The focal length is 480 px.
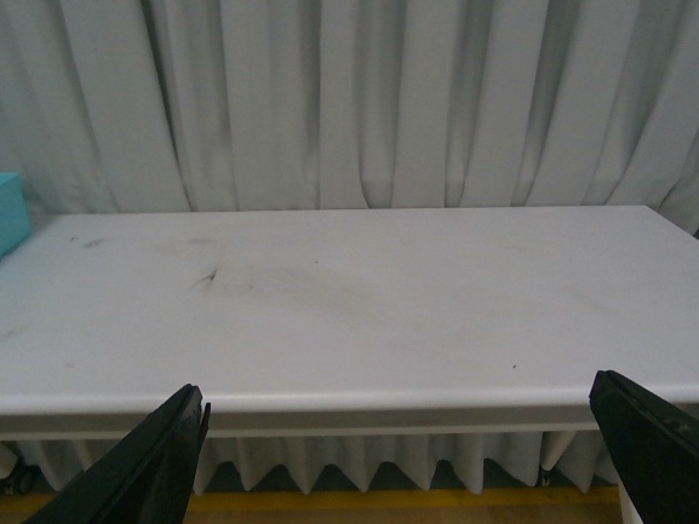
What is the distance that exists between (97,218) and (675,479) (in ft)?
2.824

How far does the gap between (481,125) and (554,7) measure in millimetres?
173

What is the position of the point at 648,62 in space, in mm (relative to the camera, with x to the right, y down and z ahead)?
(425, -284, 700)

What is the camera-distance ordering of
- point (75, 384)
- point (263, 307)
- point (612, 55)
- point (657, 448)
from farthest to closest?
point (612, 55)
point (263, 307)
point (75, 384)
point (657, 448)

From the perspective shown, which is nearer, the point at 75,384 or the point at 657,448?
the point at 657,448

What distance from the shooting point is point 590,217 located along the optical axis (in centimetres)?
80.6

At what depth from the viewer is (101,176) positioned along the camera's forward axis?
2.442ft

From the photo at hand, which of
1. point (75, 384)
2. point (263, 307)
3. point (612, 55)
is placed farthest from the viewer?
point (612, 55)

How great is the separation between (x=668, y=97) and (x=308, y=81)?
51.7cm

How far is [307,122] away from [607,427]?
2.223ft

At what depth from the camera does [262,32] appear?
64.3cm

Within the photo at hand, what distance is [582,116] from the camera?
2.357 feet

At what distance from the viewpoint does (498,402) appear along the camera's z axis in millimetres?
453

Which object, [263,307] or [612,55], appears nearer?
[263,307]

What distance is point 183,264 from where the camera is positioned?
656 mm

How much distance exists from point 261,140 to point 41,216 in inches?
16.20

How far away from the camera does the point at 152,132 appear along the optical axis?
2.293ft

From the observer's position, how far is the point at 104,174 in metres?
0.734

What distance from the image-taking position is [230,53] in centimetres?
65.3

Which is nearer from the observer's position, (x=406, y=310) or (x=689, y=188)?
(x=406, y=310)

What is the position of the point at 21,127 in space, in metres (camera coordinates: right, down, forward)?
(-0.486, -0.199, 0.703)

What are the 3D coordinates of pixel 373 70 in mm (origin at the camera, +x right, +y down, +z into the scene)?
(34, -269, 687)

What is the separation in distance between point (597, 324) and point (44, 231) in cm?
79.8
